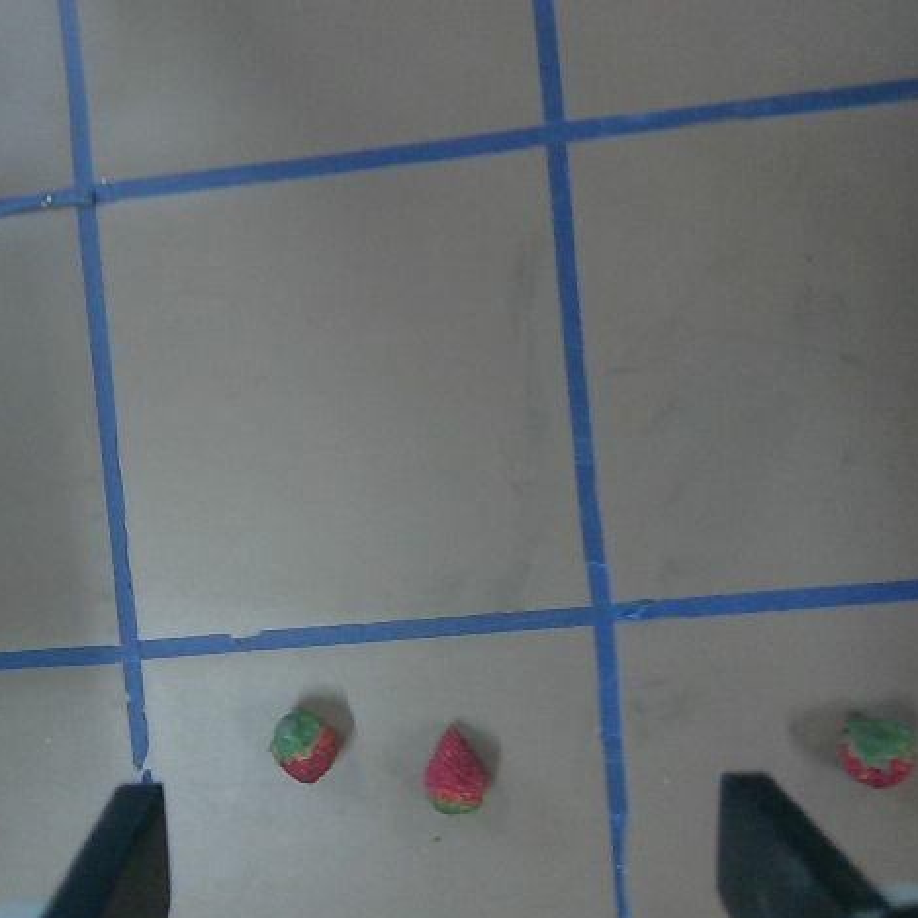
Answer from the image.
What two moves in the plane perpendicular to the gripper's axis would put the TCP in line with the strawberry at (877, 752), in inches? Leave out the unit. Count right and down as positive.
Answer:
(8.7, 3.9)
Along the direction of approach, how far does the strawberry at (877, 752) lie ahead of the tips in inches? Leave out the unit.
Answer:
9.9
